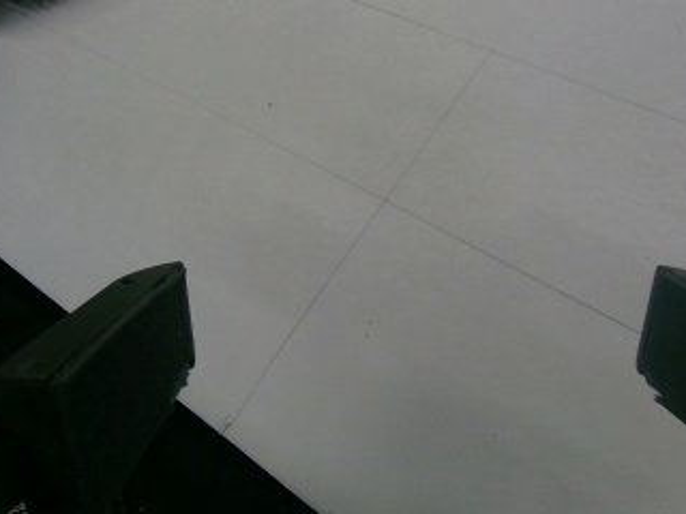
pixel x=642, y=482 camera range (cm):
14.1
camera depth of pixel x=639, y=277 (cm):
16.5
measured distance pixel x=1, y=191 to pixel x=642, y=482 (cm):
29.2
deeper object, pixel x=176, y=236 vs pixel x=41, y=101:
pixel x=41, y=101
